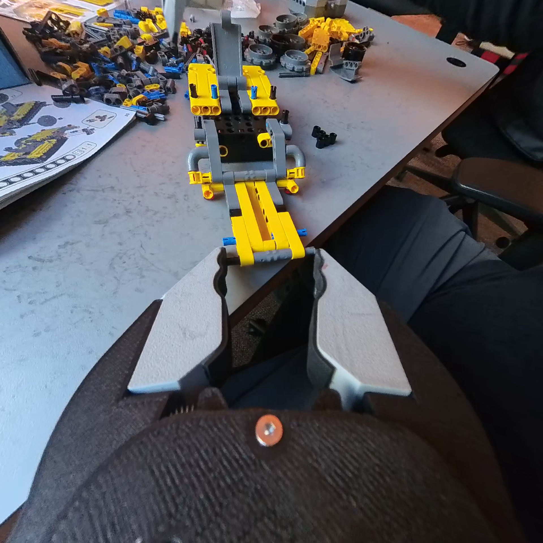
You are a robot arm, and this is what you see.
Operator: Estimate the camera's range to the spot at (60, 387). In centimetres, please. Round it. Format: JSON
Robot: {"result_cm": 11}
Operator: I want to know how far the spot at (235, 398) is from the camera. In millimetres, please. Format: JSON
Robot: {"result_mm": 193}
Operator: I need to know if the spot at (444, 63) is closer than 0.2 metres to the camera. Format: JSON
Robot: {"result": false}
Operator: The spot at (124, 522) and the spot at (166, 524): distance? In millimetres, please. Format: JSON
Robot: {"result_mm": 7}
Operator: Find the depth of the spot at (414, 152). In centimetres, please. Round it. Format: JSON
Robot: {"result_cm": 26}
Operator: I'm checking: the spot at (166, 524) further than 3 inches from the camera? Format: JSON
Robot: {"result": false}
